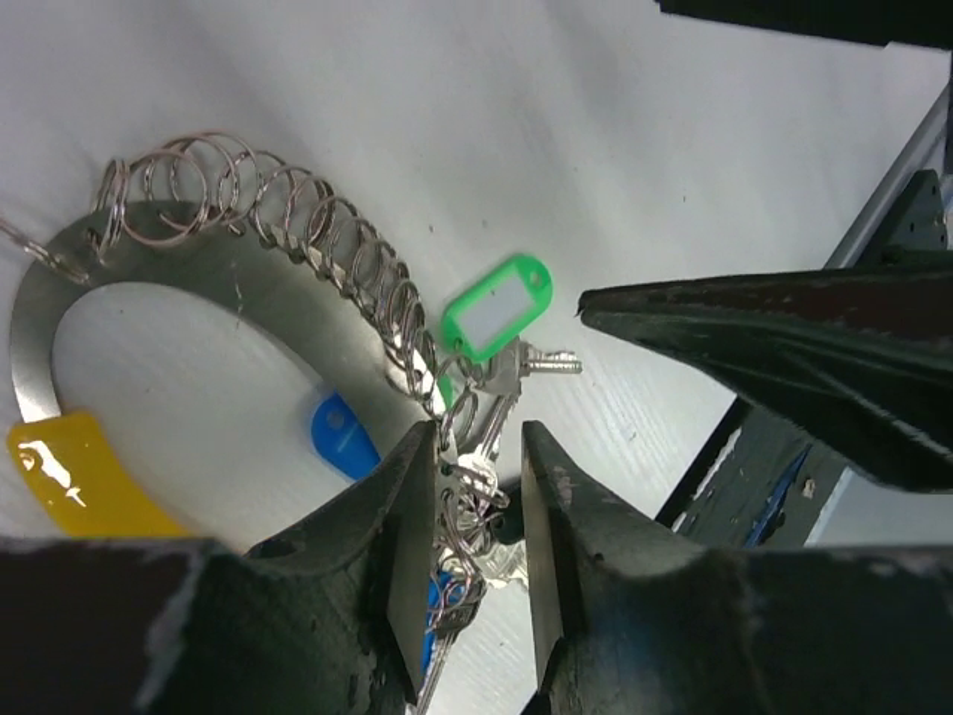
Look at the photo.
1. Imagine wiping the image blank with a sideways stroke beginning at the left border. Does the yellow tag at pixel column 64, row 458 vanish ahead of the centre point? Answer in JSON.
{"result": "yes"}
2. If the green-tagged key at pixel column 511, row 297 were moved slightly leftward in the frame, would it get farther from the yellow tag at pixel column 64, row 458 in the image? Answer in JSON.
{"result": "no"}
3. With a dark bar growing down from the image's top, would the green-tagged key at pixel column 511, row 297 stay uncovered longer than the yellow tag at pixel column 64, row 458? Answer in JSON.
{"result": "no"}
